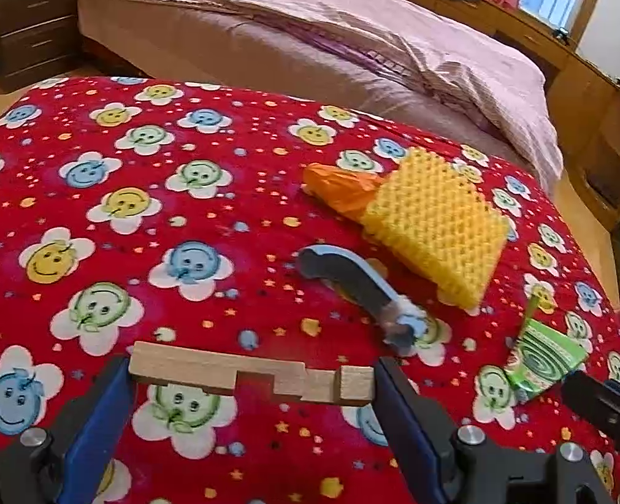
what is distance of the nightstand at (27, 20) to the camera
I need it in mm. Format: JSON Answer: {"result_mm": 1009}
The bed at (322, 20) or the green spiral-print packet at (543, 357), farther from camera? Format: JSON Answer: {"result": "bed"}
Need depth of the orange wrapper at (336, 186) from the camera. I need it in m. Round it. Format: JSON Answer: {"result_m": 0.23}
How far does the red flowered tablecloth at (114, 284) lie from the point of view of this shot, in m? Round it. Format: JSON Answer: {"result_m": 0.16}
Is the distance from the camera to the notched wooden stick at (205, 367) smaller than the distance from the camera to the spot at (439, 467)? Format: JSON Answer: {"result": false}
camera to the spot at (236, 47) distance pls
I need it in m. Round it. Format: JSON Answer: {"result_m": 0.92}
